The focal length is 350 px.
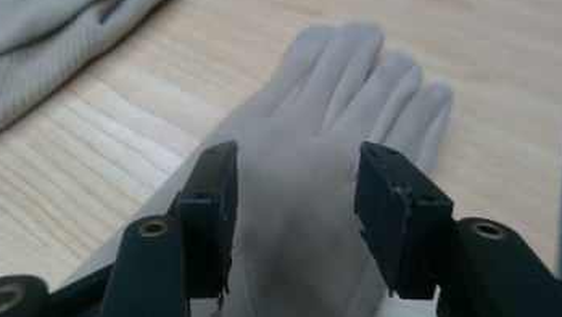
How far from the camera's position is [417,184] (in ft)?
0.251

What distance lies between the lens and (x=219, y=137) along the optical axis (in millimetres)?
144

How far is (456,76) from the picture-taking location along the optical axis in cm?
19.2

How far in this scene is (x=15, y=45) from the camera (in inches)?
6.02

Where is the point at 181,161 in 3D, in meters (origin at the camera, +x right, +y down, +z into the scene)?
(-0.042, 0.001, 0.146)

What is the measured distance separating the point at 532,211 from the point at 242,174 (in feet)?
0.402

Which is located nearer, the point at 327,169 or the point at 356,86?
the point at 327,169

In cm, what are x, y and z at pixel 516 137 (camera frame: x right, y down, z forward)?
(11.2, -1.0, 17.3)

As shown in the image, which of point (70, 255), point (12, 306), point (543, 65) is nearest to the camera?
point (12, 306)

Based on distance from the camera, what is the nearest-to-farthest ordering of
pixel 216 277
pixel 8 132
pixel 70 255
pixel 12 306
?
1. pixel 12 306
2. pixel 216 277
3. pixel 70 255
4. pixel 8 132

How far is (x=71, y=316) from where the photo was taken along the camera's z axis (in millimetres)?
59

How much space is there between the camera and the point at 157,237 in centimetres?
6.5

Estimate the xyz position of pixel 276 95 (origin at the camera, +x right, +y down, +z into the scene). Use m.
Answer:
(-0.002, -0.029, 0.161)

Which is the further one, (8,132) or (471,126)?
(471,126)

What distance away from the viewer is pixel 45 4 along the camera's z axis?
158 mm

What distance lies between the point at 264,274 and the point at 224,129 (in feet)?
0.220

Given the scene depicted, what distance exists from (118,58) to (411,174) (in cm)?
15.6

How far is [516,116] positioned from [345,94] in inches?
3.54

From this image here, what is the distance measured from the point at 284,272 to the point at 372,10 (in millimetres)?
177

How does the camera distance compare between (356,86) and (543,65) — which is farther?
(543,65)

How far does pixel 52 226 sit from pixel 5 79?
7.4 centimetres

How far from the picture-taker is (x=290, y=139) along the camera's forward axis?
0.461 feet

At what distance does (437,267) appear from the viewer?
73mm
